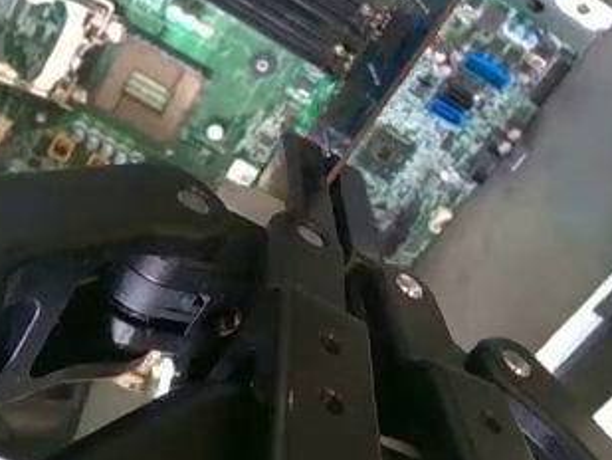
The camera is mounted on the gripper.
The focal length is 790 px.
### Camera-to-pixel (x=300, y=117) range, in centimeters? A rough figure will do. Answer in JSON.
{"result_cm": 36}

### From this vantage point, how far off is pixel (x=557, y=48), in centimeters? A rough figure will do. Answer in JSON.
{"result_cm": 35}

### Work out how far pixel (x=232, y=391) is from the camera's viewpoint. In centimeters, please. A rough figure will do. Answer in JSON.
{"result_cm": 9}

### Of pixel (x=185, y=266) and pixel (x=583, y=86), which lies nearer to the camera? Answer in JSON.
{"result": "pixel (x=185, y=266)"}

### Please tell me the depth of pixel (x=444, y=407) as seen from the camera. In centimeters, please. A rough figure will do. Answer in JSON.
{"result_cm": 9}

